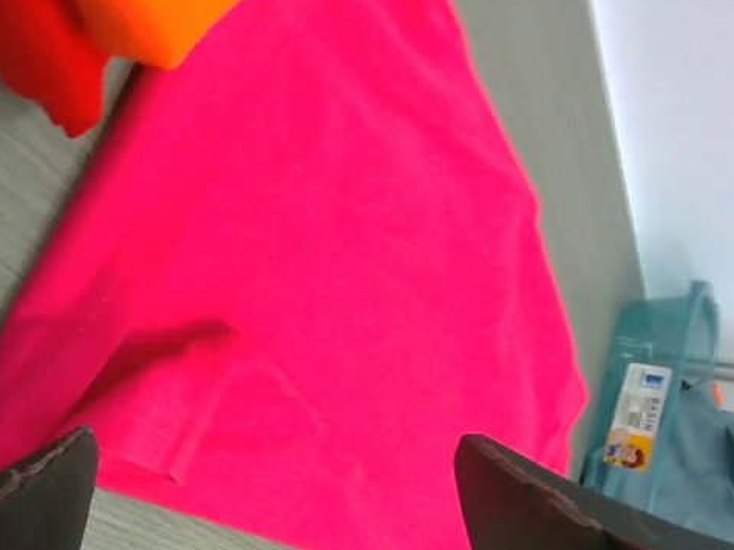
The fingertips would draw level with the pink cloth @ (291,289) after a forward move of 14 centimeters.
